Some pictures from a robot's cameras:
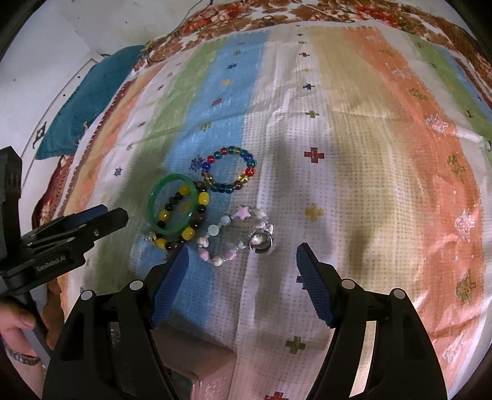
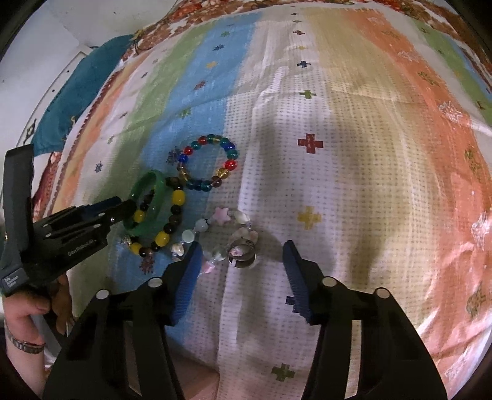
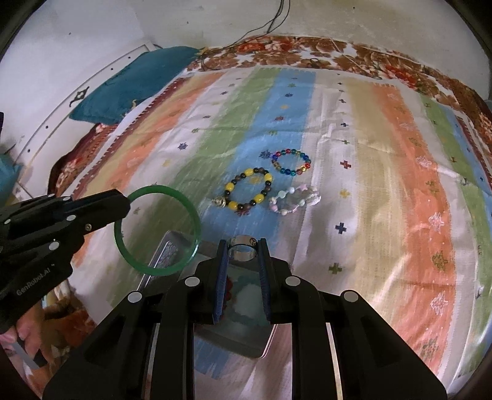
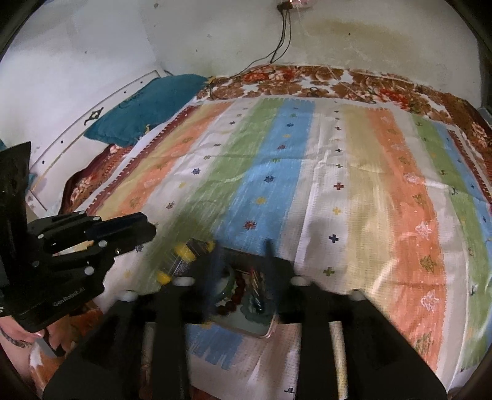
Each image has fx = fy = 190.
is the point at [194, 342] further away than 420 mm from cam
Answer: no
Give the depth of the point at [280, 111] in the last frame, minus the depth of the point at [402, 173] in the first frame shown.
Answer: 453 mm
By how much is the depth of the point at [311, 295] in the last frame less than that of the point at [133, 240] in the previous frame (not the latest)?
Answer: 196 mm
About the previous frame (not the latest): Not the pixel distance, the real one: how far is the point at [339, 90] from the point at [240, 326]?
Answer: about 570 mm
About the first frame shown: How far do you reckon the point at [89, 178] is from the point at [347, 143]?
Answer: about 513 mm
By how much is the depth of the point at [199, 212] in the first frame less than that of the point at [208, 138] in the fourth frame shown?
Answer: 365 mm
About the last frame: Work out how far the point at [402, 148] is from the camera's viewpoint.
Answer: about 370 mm
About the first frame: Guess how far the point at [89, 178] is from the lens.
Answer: about 340 mm
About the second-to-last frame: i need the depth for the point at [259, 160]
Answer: about 324 mm
